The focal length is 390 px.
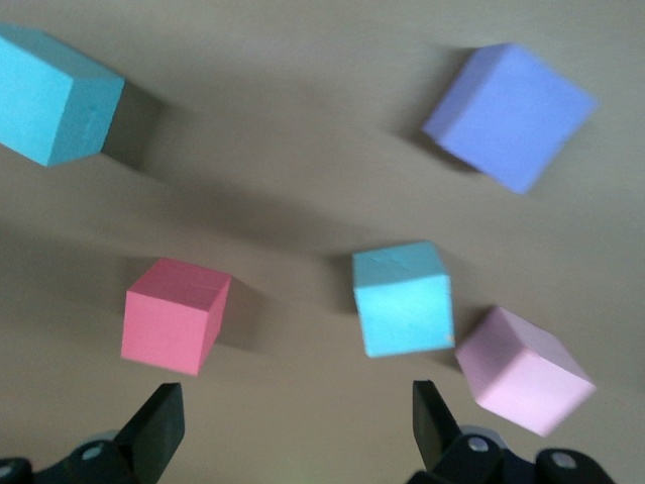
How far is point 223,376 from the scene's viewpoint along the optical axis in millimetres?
367

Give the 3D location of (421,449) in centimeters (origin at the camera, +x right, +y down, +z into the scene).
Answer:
(3.5, 7.3, 13.5)

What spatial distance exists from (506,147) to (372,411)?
0.27 m

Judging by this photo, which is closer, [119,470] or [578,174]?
[119,470]

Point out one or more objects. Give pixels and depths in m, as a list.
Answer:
- teal cube (403, 299): 0.261 m
- red cube (174, 314): 0.274 m

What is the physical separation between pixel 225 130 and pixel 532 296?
0.28 metres

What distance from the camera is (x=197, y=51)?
26.2cm

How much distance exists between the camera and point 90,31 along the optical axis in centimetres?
26.2

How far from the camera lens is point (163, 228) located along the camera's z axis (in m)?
0.31

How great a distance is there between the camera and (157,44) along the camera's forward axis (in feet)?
0.86

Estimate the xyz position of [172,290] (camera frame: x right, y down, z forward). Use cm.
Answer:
(-10.9, 3.5, 28.4)

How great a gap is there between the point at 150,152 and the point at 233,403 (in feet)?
0.80

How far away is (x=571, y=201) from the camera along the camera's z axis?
0.29 meters

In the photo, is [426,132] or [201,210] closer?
[426,132]

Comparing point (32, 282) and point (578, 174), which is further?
point (32, 282)

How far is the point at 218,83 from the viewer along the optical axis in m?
0.27

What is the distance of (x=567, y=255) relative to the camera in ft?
1.00

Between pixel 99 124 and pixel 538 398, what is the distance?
0.37 metres
